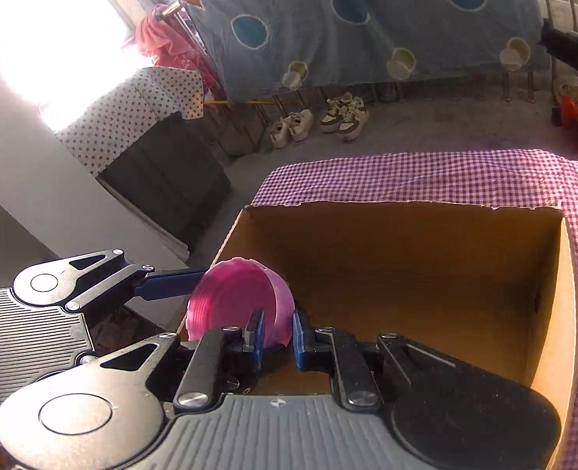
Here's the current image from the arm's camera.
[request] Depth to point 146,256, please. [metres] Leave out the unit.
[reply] 0.947
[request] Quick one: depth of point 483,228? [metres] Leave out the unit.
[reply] 0.186
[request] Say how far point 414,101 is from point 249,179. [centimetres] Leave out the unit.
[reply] 91.3
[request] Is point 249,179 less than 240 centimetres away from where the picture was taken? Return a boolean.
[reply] True
